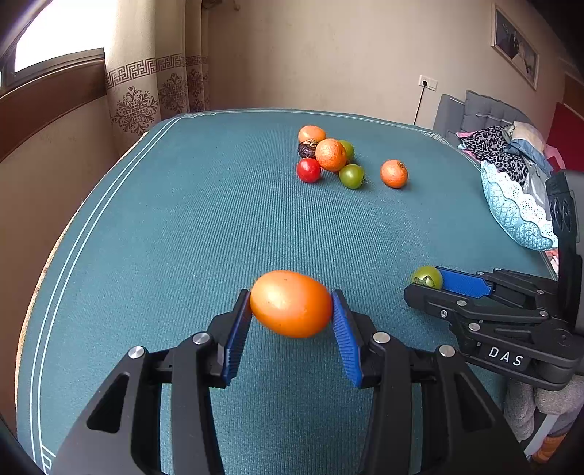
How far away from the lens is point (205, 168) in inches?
10.28

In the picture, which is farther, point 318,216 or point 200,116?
point 200,116

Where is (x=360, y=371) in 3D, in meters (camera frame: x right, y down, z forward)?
(0.023, 0.043, 0.062)

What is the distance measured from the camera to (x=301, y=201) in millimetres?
231

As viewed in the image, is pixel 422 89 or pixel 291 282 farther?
pixel 422 89

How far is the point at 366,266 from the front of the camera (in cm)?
18.1

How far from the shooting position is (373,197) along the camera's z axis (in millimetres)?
252

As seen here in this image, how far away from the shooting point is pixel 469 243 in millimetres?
211

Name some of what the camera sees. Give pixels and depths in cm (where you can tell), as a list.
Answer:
- pale blue basket [511,212]
- orange tomato [291,303]: 10.2 cm

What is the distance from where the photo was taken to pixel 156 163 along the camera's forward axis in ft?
0.88

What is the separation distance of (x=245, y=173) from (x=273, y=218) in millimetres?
87

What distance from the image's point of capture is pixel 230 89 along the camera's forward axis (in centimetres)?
115.8

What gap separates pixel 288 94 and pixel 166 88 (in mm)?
907

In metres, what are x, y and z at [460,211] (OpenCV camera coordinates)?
(0.248, -0.041, 0.254)

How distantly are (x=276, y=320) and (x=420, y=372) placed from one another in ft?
0.22

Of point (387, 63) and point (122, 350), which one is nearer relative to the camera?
point (122, 350)

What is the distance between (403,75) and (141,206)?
5.700ft

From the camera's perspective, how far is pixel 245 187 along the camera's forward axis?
0.24 meters
